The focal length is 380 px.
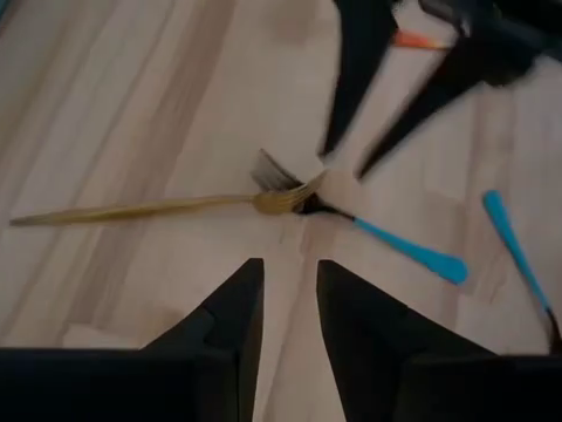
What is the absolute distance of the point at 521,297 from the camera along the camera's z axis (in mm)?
342

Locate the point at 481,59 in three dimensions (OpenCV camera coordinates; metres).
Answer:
(0.075, -0.057, 0.145)

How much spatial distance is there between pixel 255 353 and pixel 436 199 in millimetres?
293

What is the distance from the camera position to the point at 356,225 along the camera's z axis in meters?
0.31

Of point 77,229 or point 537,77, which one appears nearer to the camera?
point 77,229

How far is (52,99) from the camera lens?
0.26 meters

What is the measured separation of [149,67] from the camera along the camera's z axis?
0.28 m

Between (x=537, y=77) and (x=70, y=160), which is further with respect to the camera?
(x=537, y=77)

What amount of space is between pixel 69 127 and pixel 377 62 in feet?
0.67

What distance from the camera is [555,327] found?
0.34 meters

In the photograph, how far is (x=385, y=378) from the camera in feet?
0.21

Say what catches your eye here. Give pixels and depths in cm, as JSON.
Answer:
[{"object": "forks", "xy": [282, 201], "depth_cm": 28.6}]

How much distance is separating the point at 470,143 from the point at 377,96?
0.10 meters

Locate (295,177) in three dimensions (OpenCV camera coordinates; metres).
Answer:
(0.011, -0.026, 0.300)

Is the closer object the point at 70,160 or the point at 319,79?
the point at 70,160

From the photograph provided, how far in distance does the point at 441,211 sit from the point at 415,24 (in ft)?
0.65

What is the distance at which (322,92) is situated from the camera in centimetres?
33.2

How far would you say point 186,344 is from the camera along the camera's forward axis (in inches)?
2.33
